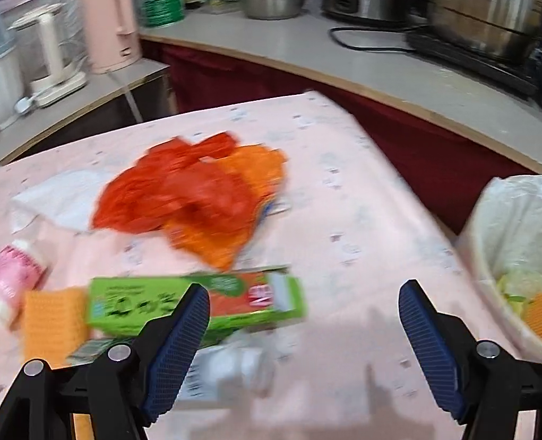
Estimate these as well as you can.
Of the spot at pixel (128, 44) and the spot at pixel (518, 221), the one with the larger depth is the spot at pixel (128, 44).
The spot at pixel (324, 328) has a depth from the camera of 23.3cm.
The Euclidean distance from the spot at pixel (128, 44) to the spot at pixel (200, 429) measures 81.6cm.
